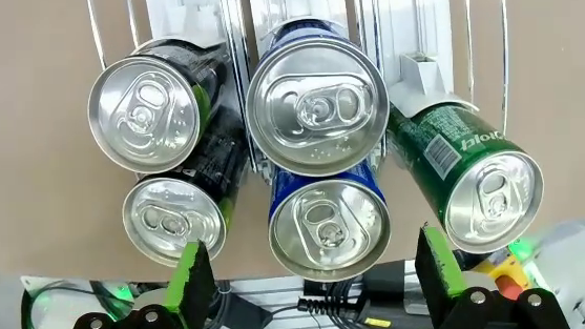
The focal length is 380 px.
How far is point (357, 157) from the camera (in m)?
0.14
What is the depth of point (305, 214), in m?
0.15
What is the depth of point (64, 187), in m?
0.31
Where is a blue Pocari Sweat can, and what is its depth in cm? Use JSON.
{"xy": [328, 223], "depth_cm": 15.1}
